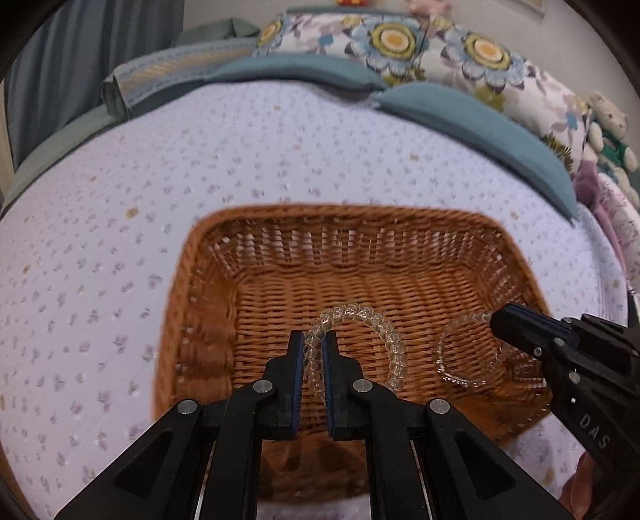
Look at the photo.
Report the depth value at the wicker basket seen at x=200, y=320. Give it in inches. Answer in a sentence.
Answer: The wicker basket seen at x=200, y=320 lies at roughly 5.5 inches from the camera.
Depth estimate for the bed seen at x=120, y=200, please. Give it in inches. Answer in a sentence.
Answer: From where the picture was taken, the bed seen at x=120, y=200 is about 10.5 inches away.
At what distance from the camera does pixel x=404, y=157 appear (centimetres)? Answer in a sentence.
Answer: Pixel x=404, y=157 lies at roughly 39.9 centimetres from the camera.
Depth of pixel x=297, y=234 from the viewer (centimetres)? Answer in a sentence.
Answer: The distance between the lens and pixel x=297, y=234 is 19.1 centimetres.
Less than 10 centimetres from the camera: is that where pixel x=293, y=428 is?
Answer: Yes
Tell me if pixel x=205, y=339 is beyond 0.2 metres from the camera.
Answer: No
